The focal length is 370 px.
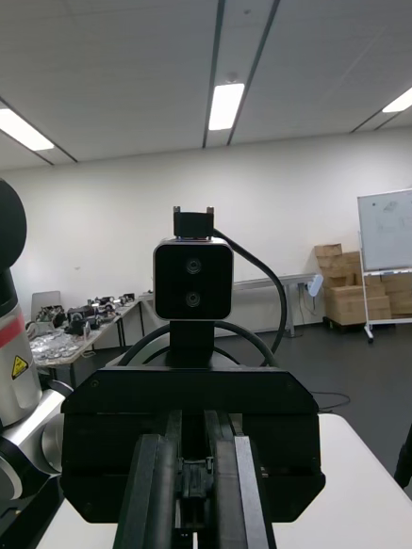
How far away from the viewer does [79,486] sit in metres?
0.157

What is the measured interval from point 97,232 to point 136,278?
0.826 meters

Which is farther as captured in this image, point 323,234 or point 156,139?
point 323,234

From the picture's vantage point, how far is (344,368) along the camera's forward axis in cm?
342.2

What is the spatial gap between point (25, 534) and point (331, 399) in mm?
2136

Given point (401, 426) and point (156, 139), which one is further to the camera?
point (156, 139)

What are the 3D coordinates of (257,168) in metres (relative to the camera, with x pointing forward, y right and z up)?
(5.002, 0.701, 1.445)

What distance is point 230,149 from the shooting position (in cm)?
501.7

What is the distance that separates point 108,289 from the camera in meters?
4.992

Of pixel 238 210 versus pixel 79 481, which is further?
pixel 238 210

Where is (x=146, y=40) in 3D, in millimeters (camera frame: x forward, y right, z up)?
(2566, -421, 1659)

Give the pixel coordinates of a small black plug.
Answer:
(195, 481)

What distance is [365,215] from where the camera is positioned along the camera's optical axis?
413.2 cm

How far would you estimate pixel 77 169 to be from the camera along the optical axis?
5.032 metres

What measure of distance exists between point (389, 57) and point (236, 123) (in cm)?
169.9

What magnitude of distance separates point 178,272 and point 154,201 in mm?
4977

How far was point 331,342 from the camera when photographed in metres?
4.280

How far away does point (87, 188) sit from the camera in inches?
197.84
